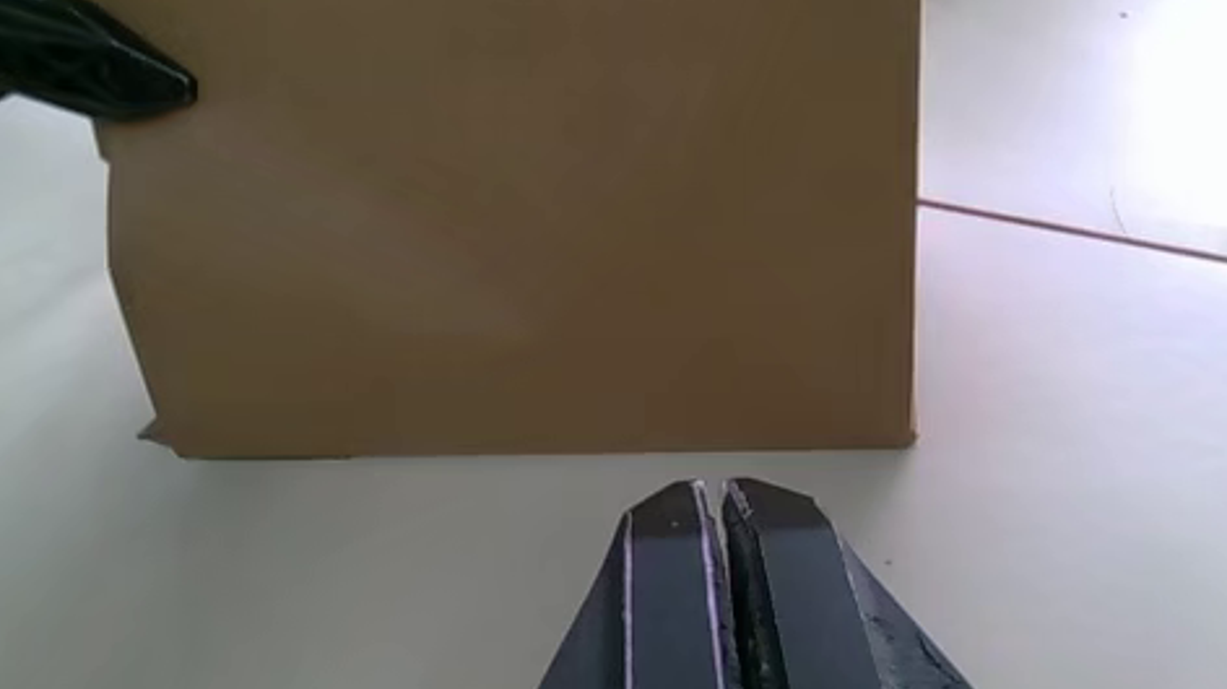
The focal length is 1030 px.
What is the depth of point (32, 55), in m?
0.23
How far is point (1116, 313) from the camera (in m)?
0.27
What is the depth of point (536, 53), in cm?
21.5
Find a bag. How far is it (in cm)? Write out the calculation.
Position in the image: (531, 102)
Endpoints: (102, 133), (916, 133)
Size in pixels = 916 − 102 = 814 px
Real size ≈ 19.0 cm
Distance = focal length × real size ÷ size in pixels = 1030 × 19.0 ÷ 814 = 24.0 cm
